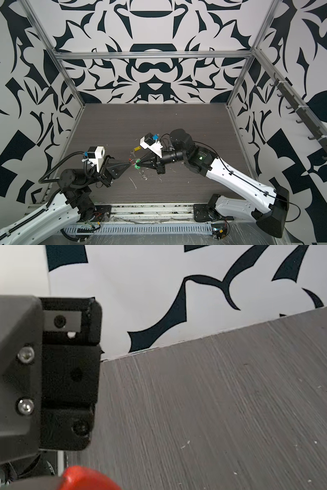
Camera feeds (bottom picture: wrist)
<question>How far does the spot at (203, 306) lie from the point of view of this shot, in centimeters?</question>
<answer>approximately 75 centimeters</answer>
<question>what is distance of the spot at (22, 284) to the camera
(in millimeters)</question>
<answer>approximately 147 millimeters</answer>
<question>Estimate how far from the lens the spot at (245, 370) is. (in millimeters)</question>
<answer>approximately 626 millimeters</answer>
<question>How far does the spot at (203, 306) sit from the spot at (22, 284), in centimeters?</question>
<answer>approximately 62 centimeters</answer>
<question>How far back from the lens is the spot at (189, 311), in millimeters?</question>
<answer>approximately 749 millimeters</answer>
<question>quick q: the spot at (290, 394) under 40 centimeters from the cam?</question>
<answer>no</answer>
